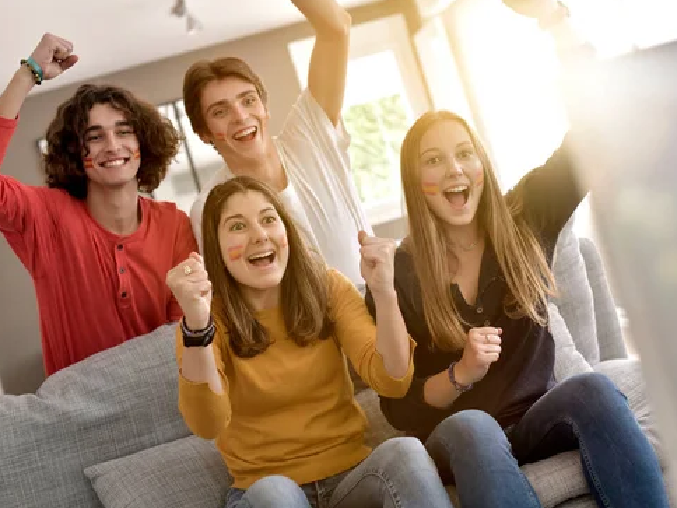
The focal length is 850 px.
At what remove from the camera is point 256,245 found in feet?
4.03

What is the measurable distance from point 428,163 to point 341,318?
266 millimetres

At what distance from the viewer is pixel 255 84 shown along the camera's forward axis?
1479 mm

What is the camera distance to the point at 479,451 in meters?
1.01

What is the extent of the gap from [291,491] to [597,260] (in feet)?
2.90

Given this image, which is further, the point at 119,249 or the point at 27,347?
the point at 27,347

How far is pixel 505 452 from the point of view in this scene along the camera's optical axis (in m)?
1.02

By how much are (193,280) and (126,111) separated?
2.00 feet

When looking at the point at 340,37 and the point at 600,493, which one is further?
the point at 340,37

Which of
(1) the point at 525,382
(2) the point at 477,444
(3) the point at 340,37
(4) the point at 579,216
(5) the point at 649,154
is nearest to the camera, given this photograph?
(5) the point at 649,154

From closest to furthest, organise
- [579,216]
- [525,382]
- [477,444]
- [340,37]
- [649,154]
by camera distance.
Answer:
[649,154]
[477,444]
[525,382]
[340,37]
[579,216]

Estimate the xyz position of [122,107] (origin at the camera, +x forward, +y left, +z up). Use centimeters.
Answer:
(151, 38, 26)

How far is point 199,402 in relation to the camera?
3.55ft

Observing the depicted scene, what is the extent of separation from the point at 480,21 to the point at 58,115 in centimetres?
253

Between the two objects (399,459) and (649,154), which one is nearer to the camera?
(649,154)

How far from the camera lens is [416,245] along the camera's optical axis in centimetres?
125

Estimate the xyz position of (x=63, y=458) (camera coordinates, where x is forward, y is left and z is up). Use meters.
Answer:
(1.35, 0.43, -0.32)

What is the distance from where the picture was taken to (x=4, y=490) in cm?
131

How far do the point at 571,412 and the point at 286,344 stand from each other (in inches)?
16.3

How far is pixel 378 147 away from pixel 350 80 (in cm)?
36

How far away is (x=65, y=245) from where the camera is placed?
1470 millimetres

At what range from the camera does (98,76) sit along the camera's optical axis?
3810 mm

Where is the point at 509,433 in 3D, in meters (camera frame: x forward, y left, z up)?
(1.17, -0.24, -0.25)
